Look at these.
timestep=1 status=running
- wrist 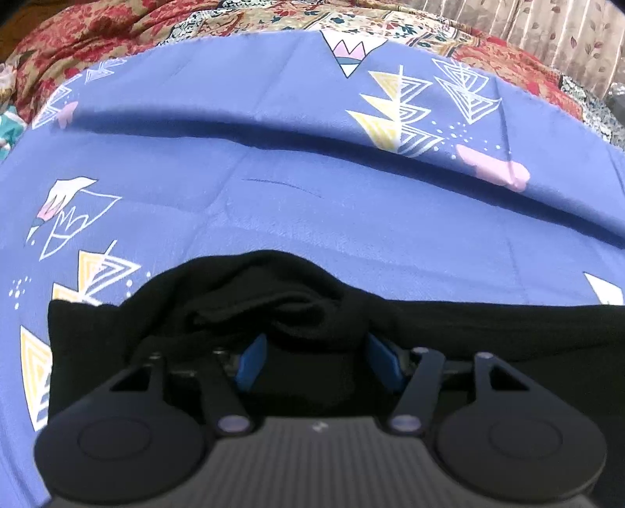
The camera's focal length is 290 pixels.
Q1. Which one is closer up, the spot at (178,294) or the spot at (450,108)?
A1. spot at (178,294)

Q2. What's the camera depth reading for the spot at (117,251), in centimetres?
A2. 17.4

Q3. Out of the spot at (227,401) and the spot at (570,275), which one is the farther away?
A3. spot at (570,275)

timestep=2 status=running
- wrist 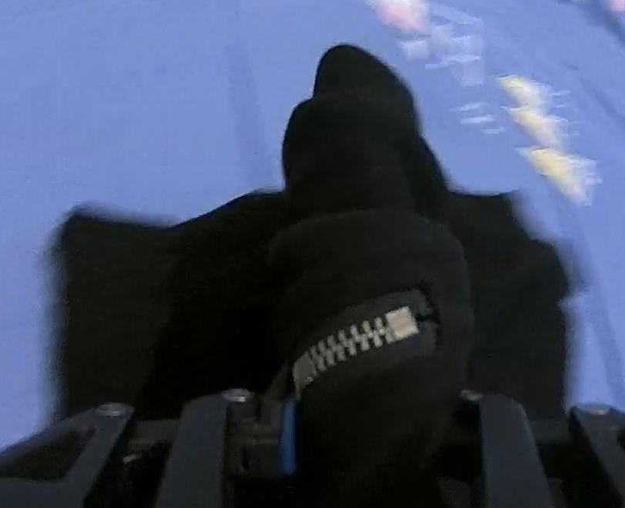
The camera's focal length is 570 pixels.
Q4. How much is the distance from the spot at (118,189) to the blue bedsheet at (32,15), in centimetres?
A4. 12.0

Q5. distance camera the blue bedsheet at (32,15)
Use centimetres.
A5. 27.5

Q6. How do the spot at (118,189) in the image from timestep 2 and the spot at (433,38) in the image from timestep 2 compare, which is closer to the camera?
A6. spot at (118,189) in the image from timestep 2

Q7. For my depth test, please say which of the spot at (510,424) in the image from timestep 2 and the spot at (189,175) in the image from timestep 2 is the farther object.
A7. spot at (189,175) in the image from timestep 2

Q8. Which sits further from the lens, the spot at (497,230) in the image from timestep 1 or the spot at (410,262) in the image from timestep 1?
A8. spot at (497,230) in the image from timestep 1

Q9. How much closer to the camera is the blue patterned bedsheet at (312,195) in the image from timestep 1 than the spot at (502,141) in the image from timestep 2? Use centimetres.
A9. 20.0

